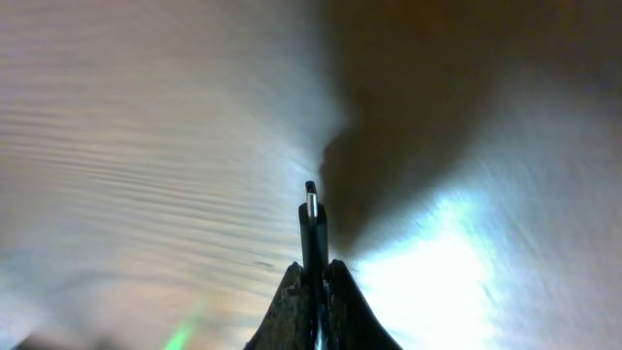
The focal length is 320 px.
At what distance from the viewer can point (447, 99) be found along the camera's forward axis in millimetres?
67

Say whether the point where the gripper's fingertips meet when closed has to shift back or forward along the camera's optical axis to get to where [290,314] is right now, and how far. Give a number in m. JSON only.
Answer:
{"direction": "back", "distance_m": 0.028}

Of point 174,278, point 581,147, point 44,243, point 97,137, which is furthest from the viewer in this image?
point 44,243

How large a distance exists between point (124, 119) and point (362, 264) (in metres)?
0.10

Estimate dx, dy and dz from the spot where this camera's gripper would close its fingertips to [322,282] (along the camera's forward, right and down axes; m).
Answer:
(-0.015, 0.004, -0.007)

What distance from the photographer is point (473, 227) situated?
8.2 centimetres

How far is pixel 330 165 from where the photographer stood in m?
0.09

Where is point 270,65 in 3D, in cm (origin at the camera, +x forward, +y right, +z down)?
(7.6, -0.9, -2.6)

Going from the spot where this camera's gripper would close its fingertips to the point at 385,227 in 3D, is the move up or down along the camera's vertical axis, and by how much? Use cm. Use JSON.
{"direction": "up", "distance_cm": 1.9}

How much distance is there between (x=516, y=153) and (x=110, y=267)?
0.22 meters

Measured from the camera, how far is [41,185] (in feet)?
0.53

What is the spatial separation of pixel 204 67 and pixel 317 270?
0.06m

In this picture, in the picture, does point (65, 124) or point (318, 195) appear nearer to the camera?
point (318, 195)

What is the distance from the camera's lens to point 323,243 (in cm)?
8.7

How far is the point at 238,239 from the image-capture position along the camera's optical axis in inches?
4.90

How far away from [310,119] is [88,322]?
0.34 meters

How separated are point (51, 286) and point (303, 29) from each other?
1.054 ft

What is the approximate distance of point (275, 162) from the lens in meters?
0.09

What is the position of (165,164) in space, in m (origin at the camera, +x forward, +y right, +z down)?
(0.114, -0.051, -0.003)

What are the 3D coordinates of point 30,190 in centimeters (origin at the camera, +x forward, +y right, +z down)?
(16.8, -15.0, 0.9)

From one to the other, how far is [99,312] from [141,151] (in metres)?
0.23

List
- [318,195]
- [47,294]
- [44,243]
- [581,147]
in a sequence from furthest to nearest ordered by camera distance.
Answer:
[47,294] > [44,243] > [318,195] > [581,147]

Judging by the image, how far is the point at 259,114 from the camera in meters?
0.09

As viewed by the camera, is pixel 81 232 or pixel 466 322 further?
pixel 81 232

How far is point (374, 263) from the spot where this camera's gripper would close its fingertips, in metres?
0.03

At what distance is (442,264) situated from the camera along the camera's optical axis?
9.4 centimetres

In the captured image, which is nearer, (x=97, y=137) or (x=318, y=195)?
(x=318, y=195)
